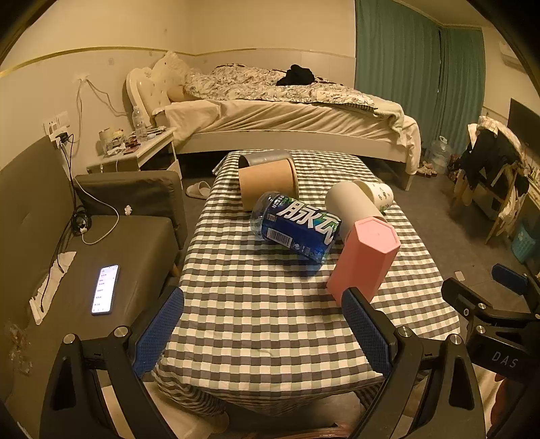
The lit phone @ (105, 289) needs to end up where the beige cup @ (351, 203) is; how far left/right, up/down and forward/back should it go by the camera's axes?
right 22.0 inches; up 7.9 inches; back 6.6 inches
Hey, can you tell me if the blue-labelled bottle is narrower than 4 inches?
yep
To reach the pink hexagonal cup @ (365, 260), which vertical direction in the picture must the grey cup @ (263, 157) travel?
down
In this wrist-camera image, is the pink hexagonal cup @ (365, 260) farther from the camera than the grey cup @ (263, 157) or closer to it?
closer
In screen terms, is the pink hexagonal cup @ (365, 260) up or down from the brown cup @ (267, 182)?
down
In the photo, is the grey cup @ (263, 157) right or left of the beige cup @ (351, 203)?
left
